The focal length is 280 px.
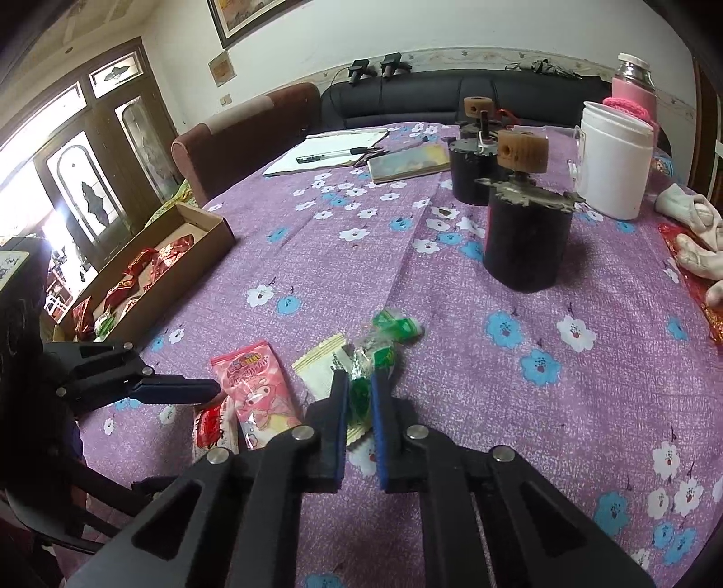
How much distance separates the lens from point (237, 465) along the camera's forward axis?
0.066m

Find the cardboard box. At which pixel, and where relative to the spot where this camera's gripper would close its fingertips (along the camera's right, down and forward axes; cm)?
(181, 276), offset (-18.6, -6.5, 11.5)

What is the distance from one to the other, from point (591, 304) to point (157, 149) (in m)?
3.584

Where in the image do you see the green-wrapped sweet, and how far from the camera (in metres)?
(390, 331), 0.155 metres

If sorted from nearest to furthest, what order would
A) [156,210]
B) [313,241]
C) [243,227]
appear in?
1. [313,241]
2. [243,227]
3. [156,210]

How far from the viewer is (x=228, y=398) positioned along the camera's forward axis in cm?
14.3

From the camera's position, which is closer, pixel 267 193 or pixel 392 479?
pixel 392 479

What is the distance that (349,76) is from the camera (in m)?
1.173

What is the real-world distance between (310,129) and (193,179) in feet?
2.449

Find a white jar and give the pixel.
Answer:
(617,168)

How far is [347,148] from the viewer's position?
1.414ft

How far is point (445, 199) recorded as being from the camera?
0.255m

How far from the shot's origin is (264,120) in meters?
1.196

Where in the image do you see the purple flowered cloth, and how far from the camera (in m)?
(452,317), 0.159 m

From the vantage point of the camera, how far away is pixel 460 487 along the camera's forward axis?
0.055 metres

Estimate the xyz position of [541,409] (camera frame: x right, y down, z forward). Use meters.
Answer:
(0.091, 0.052, 0.110)

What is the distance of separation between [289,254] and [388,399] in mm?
182

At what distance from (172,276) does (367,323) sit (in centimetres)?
20.7

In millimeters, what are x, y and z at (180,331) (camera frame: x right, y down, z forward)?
(-164, 25, 215)

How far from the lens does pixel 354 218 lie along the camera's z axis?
26.3 cm

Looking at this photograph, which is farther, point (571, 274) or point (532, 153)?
point (571, 274)
